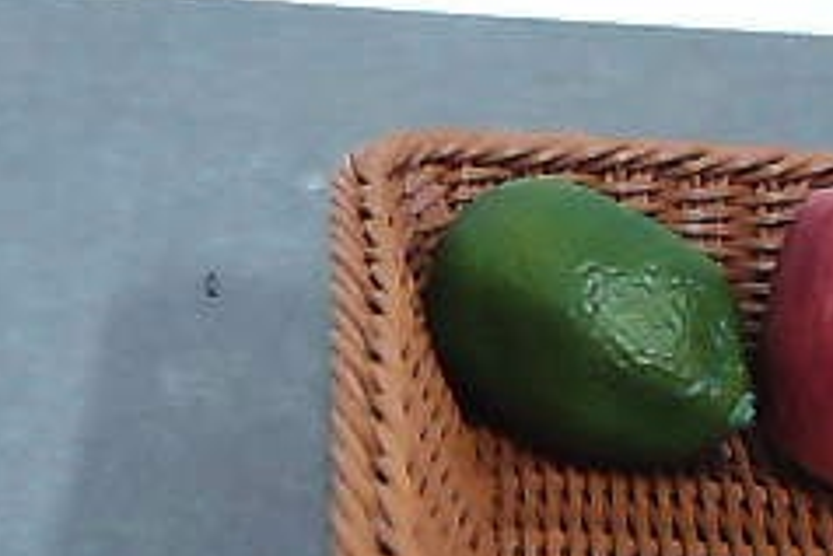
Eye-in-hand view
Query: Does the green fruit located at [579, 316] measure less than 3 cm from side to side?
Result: No
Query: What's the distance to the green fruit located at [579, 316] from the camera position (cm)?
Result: 34.8 cm
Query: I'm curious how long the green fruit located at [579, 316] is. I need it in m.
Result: 0.080 m
